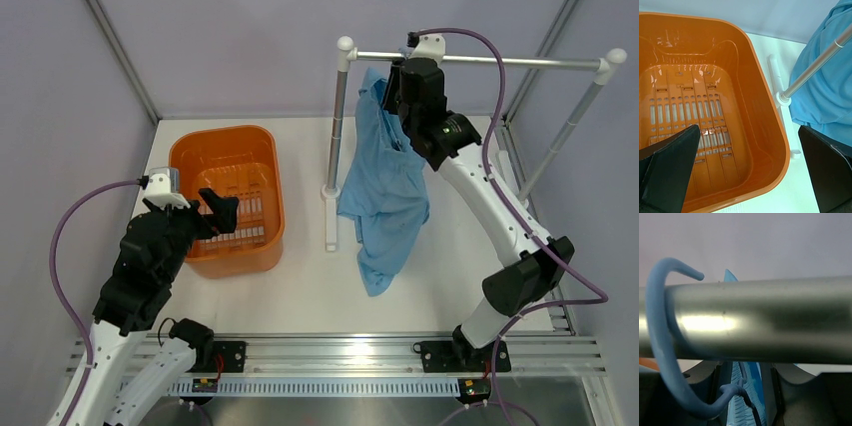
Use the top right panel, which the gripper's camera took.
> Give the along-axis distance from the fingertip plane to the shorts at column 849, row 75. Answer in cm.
25.8
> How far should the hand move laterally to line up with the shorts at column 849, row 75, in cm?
right 24.2
